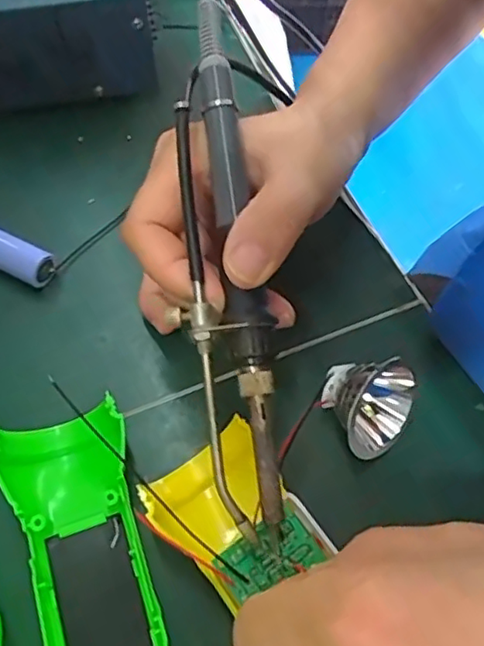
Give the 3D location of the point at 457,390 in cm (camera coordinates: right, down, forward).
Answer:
(9.8, 3.1, 28.6)

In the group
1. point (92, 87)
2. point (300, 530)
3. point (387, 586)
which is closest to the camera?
point (387, 586)

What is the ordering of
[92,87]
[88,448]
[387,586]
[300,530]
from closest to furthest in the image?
1. [387,586]
2. [300,530]
3. [88,448]
4. [92,87]

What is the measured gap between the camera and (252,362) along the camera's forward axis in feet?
0.731

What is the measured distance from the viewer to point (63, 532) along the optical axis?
24.3 centimetres

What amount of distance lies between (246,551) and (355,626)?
8.4 centimetres

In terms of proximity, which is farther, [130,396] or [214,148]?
[130,396]

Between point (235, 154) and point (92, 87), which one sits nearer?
point (235, 154)

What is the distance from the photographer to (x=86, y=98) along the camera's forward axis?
358mm

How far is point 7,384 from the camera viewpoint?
283 millimetres

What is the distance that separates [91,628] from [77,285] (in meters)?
0.193

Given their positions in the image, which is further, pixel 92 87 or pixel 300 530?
pixel 92 87

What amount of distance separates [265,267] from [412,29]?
173 millimetres

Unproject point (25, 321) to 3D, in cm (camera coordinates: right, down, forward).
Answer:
(-10.7, -0.1, 30.1)

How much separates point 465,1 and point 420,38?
40 mm

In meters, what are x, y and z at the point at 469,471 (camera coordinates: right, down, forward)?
(0.098, 0.064, 0.274)

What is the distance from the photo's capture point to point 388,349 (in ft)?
0.972

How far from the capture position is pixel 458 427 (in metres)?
0.281

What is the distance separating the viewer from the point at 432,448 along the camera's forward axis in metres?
0.280

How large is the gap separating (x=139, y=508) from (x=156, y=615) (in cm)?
3.7

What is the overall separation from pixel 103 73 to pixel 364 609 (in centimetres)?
30.9

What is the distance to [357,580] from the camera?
0.154 m

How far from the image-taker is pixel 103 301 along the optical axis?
1.000 ft
